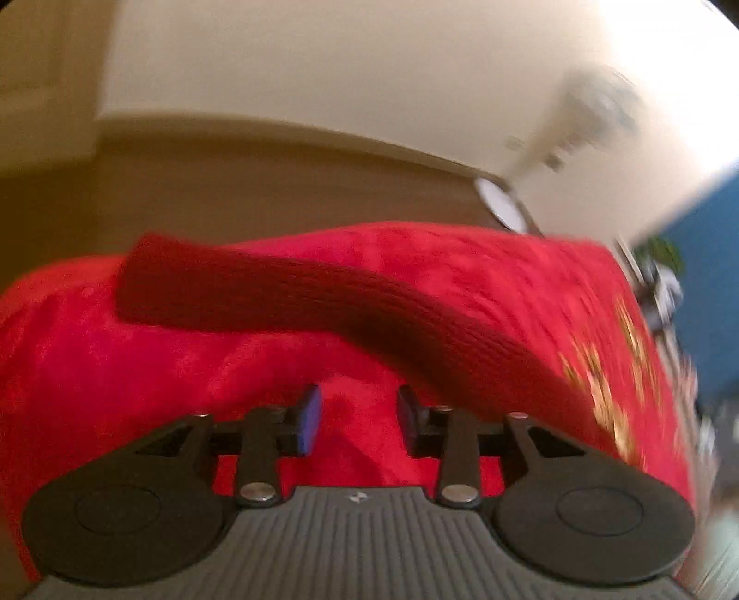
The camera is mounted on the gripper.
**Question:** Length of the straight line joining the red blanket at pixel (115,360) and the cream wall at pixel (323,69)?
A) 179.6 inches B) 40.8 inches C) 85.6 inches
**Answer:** B) 40.8 inches

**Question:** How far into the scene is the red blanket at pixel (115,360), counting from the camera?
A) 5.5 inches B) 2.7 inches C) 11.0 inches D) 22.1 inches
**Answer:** A) 5.5 inches

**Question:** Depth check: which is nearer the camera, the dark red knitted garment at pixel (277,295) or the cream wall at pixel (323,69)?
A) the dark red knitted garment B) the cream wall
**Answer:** A) the dark red knitted garment

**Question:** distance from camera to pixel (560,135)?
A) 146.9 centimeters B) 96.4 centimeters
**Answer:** A) 146.9 centimeters

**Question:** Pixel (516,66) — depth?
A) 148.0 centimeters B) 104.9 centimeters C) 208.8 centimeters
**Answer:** B) 104.9 centimeters

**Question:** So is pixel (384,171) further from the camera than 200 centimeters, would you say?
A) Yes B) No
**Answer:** B) No

